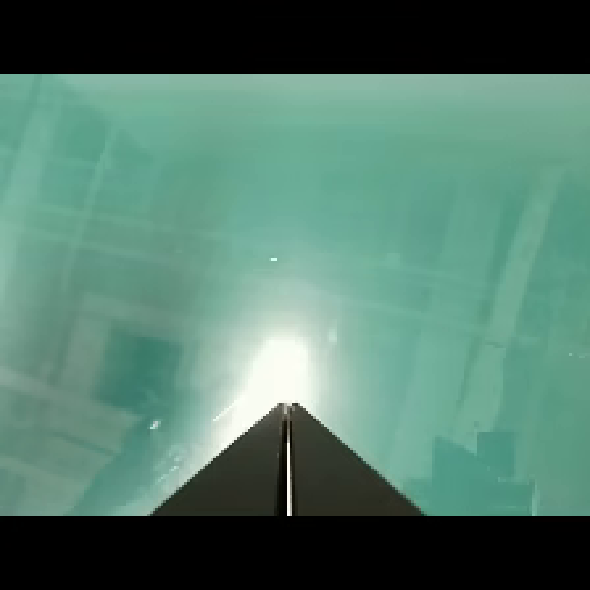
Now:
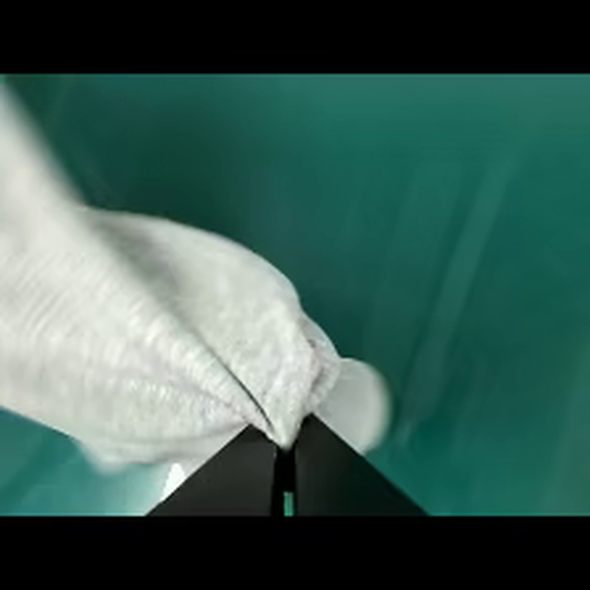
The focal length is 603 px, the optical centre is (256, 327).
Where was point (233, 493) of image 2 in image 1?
on the gripper
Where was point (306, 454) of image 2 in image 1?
on the gripper
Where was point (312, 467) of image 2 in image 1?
on the gripper
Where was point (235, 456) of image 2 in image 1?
on the gripper
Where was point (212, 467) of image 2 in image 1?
on the gripper
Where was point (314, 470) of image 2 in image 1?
on the gripper
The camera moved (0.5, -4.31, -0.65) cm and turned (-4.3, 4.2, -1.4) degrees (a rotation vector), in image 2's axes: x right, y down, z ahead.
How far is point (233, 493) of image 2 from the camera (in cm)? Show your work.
Match in image 1: it moves with the camera, so can't triangulate
Depth by eye ≈ 11.2 cm
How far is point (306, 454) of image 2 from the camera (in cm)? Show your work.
Match in image 1: it moves with the camera, so can't triangulate
Depth by eye ≈ 13.1 cm
